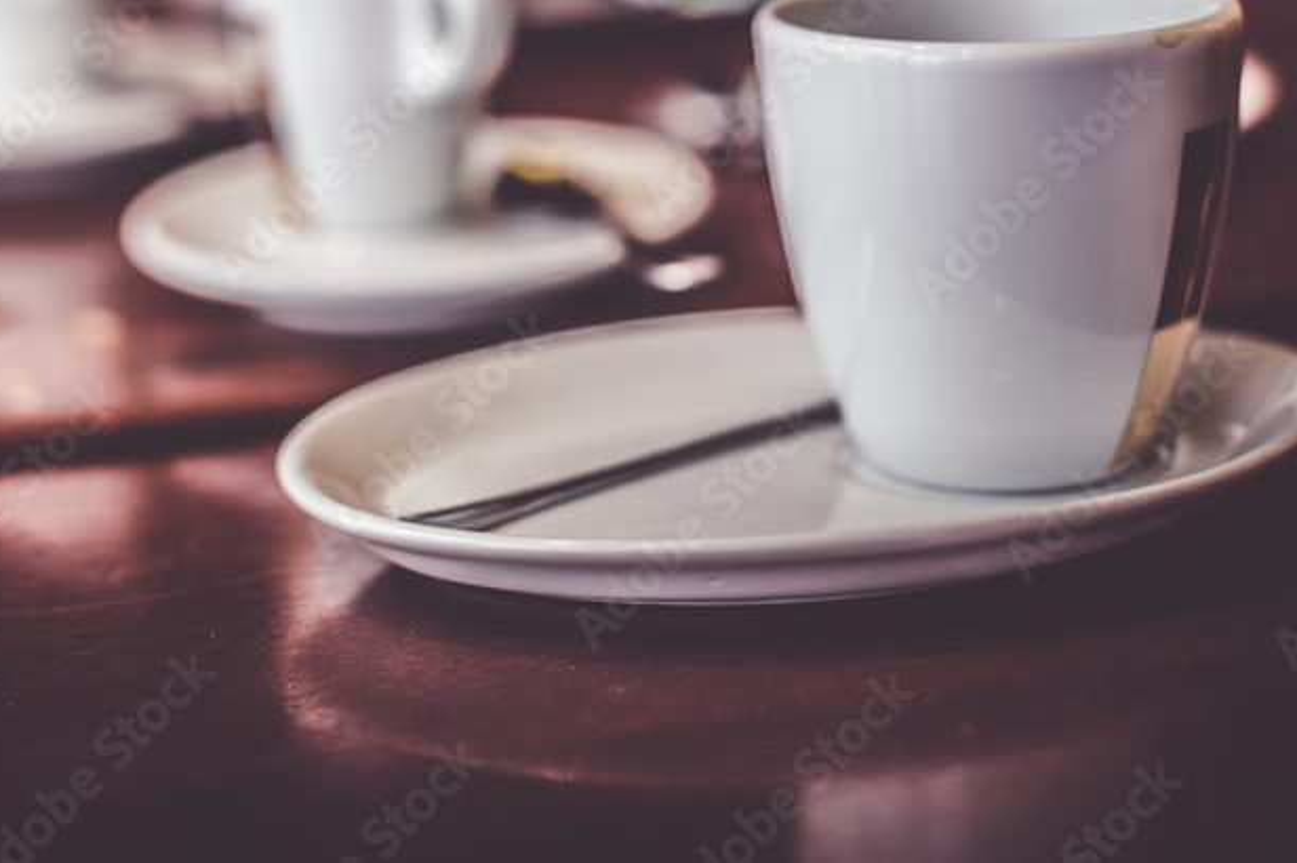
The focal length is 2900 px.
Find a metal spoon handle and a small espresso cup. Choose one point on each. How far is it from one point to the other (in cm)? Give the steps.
Metal spoon handle: pixel (620, 472), depth ≈ 43.0 cm
Small espresso cup: pixel (1003, 207), depth ≈ 40.3 cm
Offset in the image plane ≈ 6.6 cm
Depth offset = 43.0 − 40.3 = 2.7 cm
Straight-line distance = √(offset in the image plane² + depth offset²) = √(6.6² + 2.7²) = 7.1 cm
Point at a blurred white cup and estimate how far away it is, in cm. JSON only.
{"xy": [369, 38], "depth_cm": 57.6}
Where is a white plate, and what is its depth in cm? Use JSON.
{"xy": [731, 495], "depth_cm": 42.4}
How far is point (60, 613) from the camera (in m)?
0.417
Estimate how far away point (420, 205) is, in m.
0.581
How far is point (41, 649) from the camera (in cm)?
40.6
